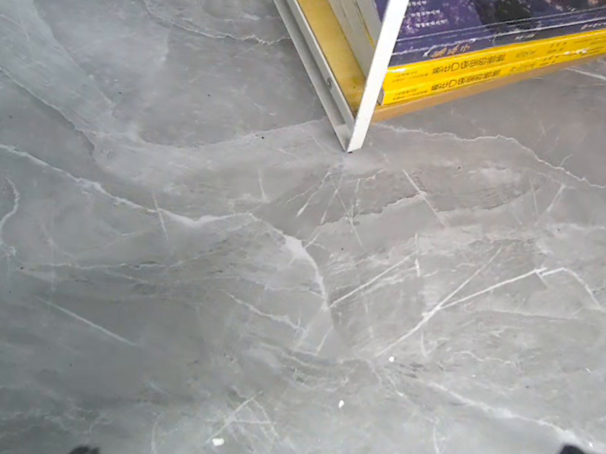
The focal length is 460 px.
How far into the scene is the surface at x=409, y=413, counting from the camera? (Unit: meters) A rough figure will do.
Roughly 0.27 meters from the viewpoint.
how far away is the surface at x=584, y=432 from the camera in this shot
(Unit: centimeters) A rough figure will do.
It's 27 centimeters away.
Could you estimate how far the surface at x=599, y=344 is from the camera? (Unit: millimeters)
Approximately 295 millimeters.
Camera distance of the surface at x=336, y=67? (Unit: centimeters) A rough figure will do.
I'd say 32 centimeters.
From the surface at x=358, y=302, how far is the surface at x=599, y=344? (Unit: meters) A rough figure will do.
Around 0.17 meters.
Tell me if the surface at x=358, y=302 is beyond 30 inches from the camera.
no
